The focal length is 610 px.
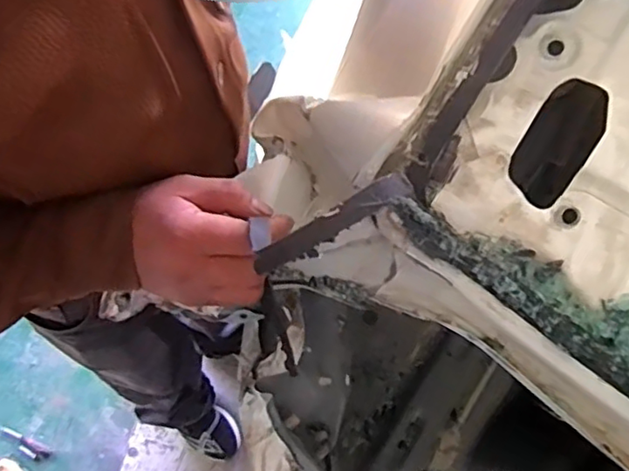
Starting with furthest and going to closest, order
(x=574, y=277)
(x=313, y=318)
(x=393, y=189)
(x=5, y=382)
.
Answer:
(x=5, y=382), (x=313, y=318), (x=574, y=277), (x=393, y=189)

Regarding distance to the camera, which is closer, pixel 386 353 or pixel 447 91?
pixel 447 91

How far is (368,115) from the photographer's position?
443 mm

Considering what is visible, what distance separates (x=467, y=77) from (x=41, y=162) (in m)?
0.267

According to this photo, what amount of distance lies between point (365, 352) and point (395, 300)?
1.738 ft

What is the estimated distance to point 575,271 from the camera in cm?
40.3

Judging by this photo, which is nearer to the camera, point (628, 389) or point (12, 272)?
point (628, 389)

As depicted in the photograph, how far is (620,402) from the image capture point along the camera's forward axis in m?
0.398

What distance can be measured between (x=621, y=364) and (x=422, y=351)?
58.4cm

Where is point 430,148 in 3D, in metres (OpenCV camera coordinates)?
(0.079, -0.059, 0.426)

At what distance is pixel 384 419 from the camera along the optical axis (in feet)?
3.015

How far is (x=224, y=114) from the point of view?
1.658 feet

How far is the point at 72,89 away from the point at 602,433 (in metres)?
0.381

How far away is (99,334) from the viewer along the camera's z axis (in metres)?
0.725

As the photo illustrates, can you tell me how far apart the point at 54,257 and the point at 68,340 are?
329mm

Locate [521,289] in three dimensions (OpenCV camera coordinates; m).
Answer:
(0.133, 0.035, 0.397)

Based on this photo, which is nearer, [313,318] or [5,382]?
[313,318]

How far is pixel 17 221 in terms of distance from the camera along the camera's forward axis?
1.334 ft

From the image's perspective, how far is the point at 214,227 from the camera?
1.378 ft

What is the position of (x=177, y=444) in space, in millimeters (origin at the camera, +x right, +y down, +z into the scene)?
(-324, 494, 1422)

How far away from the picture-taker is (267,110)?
56.6 cm

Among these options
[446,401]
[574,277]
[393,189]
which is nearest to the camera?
[393,189]

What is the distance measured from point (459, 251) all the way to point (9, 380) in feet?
5.135
